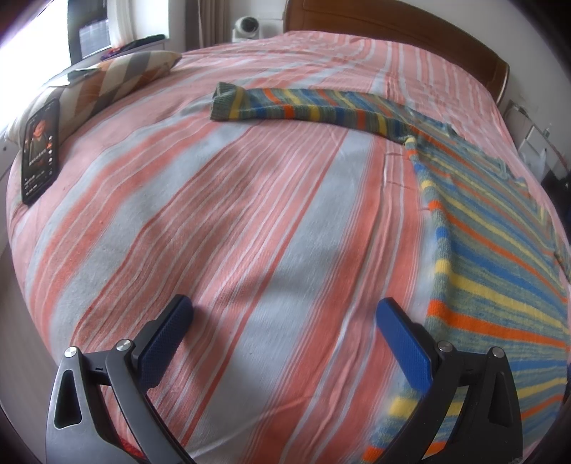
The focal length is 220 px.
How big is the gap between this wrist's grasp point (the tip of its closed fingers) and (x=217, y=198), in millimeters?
71

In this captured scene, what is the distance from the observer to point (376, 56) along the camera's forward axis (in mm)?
878

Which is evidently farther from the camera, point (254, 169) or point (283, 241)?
point (254, 169)

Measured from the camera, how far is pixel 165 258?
10.4cm

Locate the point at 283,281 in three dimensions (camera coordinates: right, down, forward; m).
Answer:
(0.000, 0.022, 0.106)

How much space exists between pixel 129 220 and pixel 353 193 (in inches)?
5.91

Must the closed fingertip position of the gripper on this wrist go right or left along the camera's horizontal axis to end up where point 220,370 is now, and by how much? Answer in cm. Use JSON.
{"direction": "left", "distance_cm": 2.7}

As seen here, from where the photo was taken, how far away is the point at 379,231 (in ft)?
0.424

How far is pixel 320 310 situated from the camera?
0.325ft

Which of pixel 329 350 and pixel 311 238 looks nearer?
pixel 329 350

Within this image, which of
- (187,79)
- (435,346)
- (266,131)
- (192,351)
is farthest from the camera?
(187,79)

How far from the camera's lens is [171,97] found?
234 millimetres

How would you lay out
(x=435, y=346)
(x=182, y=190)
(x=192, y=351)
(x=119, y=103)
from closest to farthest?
(x=435, y=346), (x=192, y=351), (x=182, y=190), (x=119, y=103)

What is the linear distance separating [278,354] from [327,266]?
0.051m

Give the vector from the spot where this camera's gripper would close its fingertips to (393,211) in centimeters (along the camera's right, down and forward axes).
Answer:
(7.7, -5.2, 1.1)

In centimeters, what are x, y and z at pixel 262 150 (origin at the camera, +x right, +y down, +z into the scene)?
(-1.7, -6.8, 16.5)

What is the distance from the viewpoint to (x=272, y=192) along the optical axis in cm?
13.9

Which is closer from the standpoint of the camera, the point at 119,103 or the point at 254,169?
the point at 254,169

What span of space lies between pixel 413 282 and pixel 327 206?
7.1 cm

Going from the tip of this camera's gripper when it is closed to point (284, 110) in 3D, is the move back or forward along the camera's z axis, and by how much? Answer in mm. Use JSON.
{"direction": "forward", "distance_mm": 69}

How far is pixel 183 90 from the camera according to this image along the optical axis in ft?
0.822

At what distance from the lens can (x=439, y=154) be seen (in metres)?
0.215

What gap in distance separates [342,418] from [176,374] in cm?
7.5

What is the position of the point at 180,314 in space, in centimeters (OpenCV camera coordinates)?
(-4.4, 3.3, 8.2)

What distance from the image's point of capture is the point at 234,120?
0.636 feet

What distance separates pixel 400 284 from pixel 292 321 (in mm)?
64
